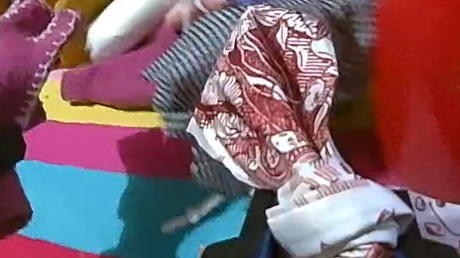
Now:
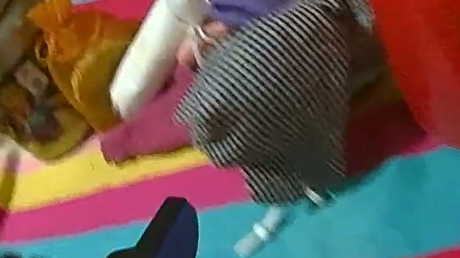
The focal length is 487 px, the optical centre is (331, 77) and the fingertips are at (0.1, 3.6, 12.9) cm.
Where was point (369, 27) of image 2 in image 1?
[366, 47]
